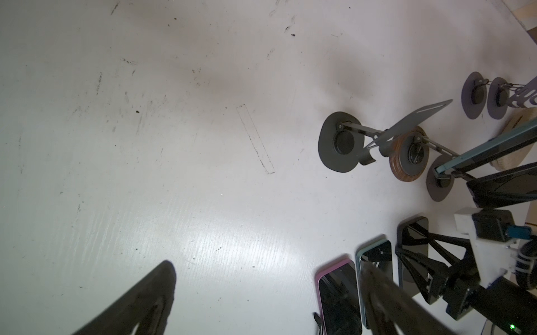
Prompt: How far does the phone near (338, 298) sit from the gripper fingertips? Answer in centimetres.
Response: about 27.2 centimeters

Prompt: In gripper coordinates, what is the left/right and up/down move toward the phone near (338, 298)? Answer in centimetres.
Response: right: 11.3 centimeters; down: 22.0 centimeters

